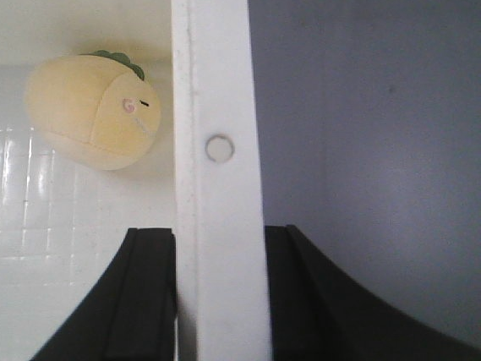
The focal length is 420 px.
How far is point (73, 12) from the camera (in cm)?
26.6
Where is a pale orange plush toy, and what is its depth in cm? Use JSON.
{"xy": [93, 106], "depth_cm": 28.2}
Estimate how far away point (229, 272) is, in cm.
8.8
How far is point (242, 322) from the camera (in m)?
0.08
